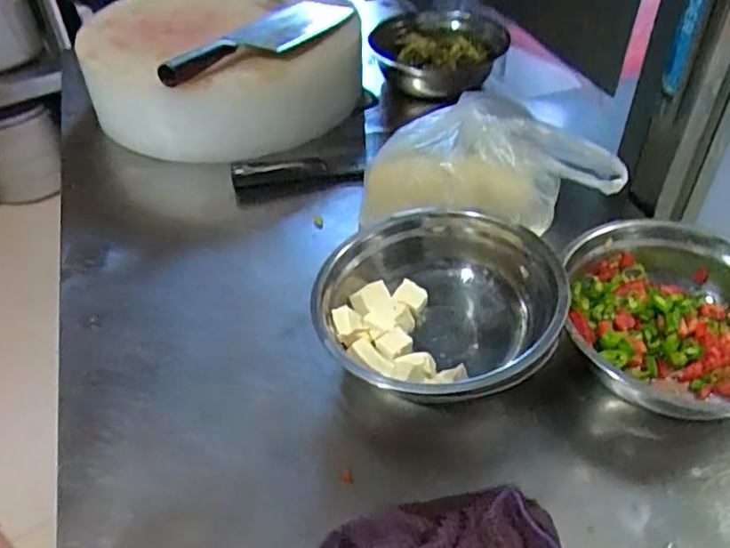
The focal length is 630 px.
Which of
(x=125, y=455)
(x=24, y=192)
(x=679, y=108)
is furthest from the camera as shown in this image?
(x=24, y=192)

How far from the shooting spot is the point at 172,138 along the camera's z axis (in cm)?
77.2

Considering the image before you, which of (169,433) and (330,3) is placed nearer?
(169,433)

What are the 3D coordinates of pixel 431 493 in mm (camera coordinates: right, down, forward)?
(49, 161, 462)

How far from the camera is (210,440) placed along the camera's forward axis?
50.5 centimetres

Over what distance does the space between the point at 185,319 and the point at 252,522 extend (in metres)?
0.223

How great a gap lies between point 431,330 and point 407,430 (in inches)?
3.71

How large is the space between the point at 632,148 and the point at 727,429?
33.3cm

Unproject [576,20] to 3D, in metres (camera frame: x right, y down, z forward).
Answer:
(0.364, -0.436, 1.085)

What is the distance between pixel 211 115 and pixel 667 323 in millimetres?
547

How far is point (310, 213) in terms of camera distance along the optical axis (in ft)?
2.370

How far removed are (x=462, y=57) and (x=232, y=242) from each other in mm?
452

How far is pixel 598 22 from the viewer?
106.5cm

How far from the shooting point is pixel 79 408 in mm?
521

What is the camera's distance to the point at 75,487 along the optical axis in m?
0.472

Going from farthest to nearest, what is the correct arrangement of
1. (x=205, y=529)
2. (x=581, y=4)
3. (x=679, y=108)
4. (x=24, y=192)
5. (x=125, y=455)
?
(x=24, y=192) → (x=581, y=4) → (x=679, y=108) → (x=125, y=455) → (x=205, y=529)

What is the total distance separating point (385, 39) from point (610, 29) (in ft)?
1.352

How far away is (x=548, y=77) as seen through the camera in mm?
1171

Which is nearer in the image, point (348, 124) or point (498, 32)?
point (348, 124)

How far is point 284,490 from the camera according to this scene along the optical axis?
470 mm

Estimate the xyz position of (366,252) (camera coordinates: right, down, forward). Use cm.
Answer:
(0.2, -2.0, 58.7)

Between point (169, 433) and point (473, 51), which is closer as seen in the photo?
point (169, 433)

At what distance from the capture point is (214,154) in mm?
780
